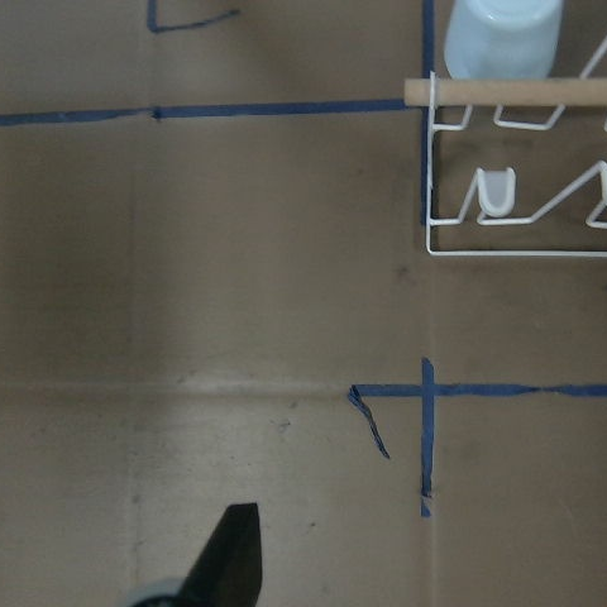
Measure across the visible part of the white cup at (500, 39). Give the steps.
Real span ≈ 6.9 cm
Edge pixels: (447, 39), (557, 39)
Span in the image = 557 - 447 = 110 px
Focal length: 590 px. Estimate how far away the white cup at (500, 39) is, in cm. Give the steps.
Distance = focal length × real span / span in the image = 590 × 6.9 / 110 = 37.0 cm
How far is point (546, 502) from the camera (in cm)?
46.5
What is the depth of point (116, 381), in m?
0.497
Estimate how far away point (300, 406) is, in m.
0.484
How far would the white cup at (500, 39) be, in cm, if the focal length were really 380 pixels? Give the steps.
Distance = focal length × real span / span in the image = 380 × 6.9 / 110 = 23.8 cm
